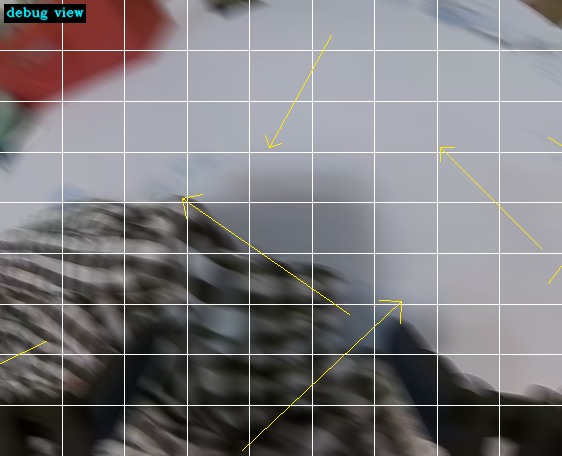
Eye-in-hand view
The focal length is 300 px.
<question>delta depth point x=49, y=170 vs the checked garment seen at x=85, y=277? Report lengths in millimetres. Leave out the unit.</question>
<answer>124</answer>
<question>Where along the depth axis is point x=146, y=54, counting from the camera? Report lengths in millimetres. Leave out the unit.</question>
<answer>298</answer>
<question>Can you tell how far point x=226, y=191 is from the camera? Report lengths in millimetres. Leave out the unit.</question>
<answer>198</answer>
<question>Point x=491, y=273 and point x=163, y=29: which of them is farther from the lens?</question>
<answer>point x=163, y=29</answer>
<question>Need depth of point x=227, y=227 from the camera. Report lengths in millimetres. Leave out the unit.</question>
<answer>187</answer>
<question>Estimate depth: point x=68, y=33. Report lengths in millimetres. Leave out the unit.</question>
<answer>235</answer>
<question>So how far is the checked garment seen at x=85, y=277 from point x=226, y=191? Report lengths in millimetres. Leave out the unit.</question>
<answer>105</answer>
